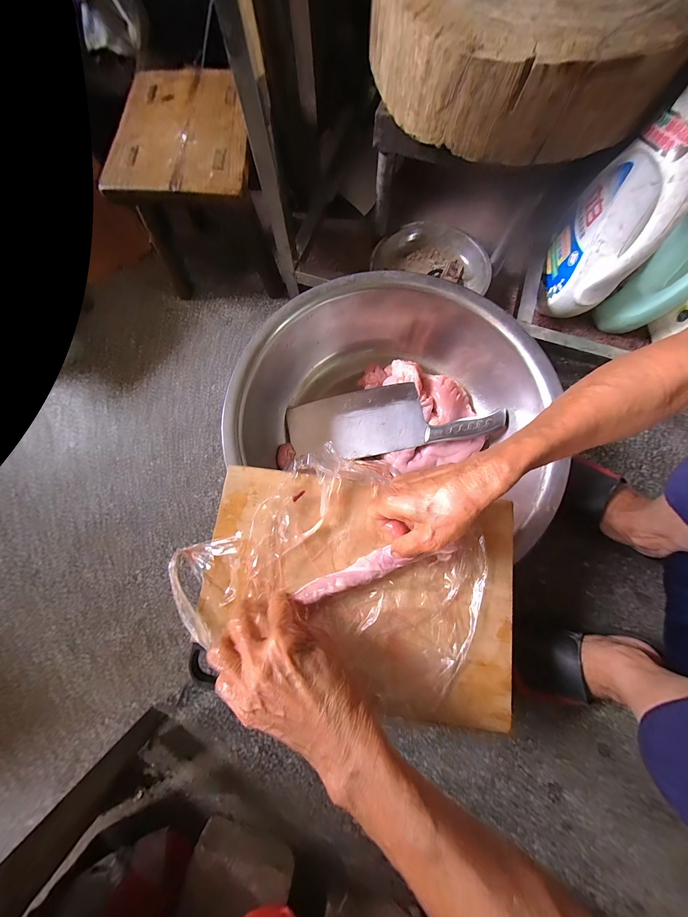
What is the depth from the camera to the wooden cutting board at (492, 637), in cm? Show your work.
Opposite edges: (212, 535), (513, 535)
Actual span parallel to the image plane ~ 31.7 cm
Apparent span = 513 - 212 = 301 px
Focal length ~ 290 px
Distance = focal length * actual span / apparent span = 290 * 31.7 / 301 = 30.5 cm
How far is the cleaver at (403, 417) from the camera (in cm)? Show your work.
Opposite edges: (293, 450), (507, 412)
Actual span parallel to the image plane ~ 34.1 cm
Apparent span = sqrt((507 - 293)**2 + (450 - 412)**2) = 217 px
Distance = focal length * actual span / apparent span = 290 * 34.1 / 217 = 45.6 cm
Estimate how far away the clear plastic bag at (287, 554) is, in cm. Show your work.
Opposite edges: (174, 552), (468, 651)
Actual span parallel to the image plane ~ 33.6 cm
Apparent span = sqrt((468 - 174)**2 + (651 - 552)**2) = 310 px
Distance = focal length * actual span / apparent span = 290 * 33.6 / 310 = 31.4 cm
